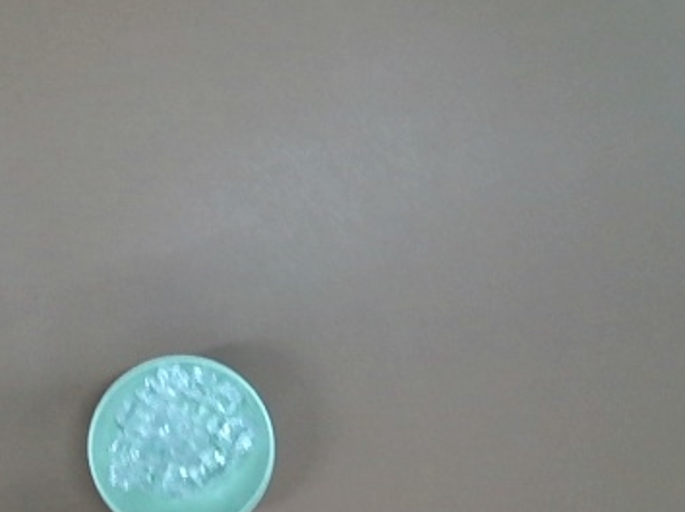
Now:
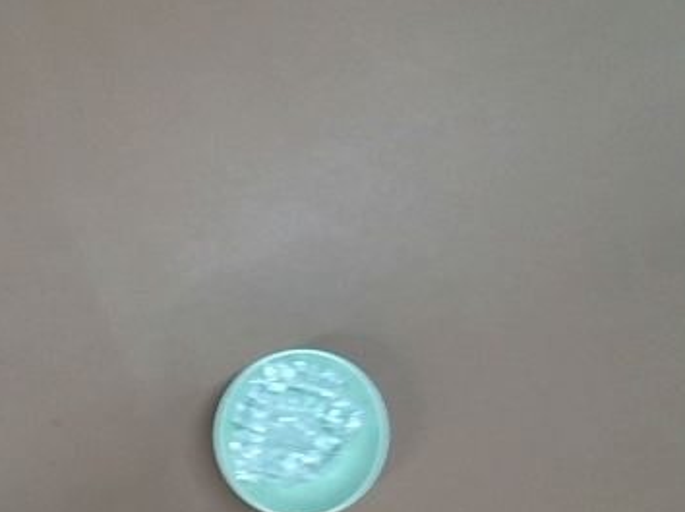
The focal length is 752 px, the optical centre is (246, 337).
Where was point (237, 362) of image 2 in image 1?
[133, 356]
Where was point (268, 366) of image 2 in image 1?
[162, 368]
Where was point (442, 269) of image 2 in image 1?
[372, 295]
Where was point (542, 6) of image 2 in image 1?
[534, 26]
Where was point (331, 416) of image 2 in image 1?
[221, 432]
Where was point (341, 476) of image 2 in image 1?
[220, 497]
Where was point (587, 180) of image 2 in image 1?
[547, 225]
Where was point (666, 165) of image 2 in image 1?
[636, 223]
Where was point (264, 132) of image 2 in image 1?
[204, 113]
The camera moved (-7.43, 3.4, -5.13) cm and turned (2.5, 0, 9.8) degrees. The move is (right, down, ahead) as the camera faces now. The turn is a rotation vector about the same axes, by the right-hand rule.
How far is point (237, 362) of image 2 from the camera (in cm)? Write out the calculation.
In image 1: (133, 356)
Lens distortion: small
Without the rotation = (133, 356) rotated by (-2.5, 0, -9.8) degrees = (140, 408)
Shift in x = 140 - 237 = -97 px
Pixels from centre = 140 - 246 = -106 px
Depth = (focal length × move right - pixels from centre × move ahead) / shift = (752 × (-7.43) - (-106) × (-5.13)) / (-97) = (-5587.36 - 543.78) / (-97) = -6131.14 / (-97) = 63.2 cm
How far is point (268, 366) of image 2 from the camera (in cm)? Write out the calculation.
In image 1: (162, 368)
Lens distortion: small
Without the rotation = (162, 368) rotated by (-2.5, 0, -9.8) degrees = (171, 415)
Shift in x = 171 - 268 = -97 px
Pixels from centre = 171 - 246 = -75 px
Depth = (focal length × move right - pixels from centre × move ahead) / shift = (752 × (-7.43) - (-75) × (-5.13)) / (-97) = (-5587.36 - 384.75) / (-97) = -5972.11 / (-97) = 61.6 cm
